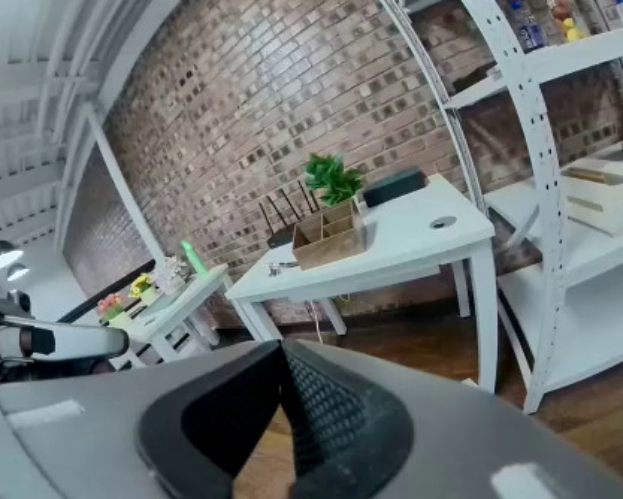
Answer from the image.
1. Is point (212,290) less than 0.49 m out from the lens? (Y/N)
N.
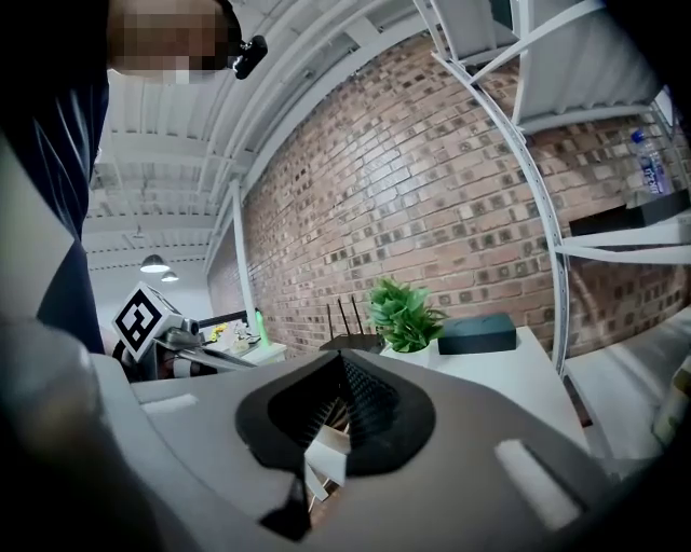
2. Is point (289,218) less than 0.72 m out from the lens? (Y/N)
N.
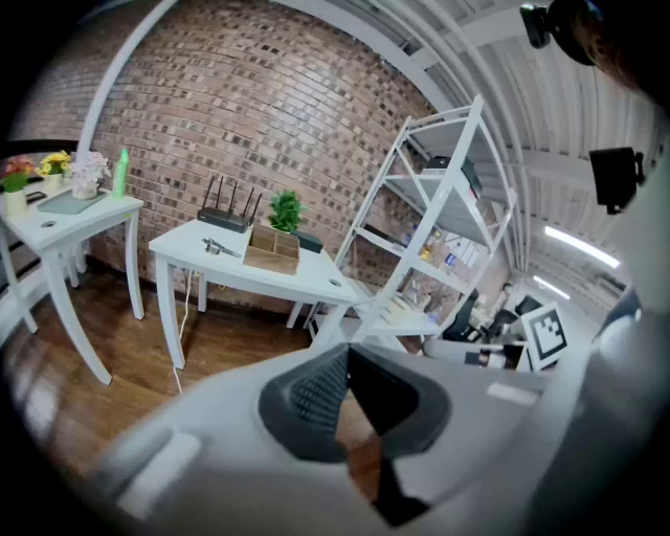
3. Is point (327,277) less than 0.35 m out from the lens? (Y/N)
N.
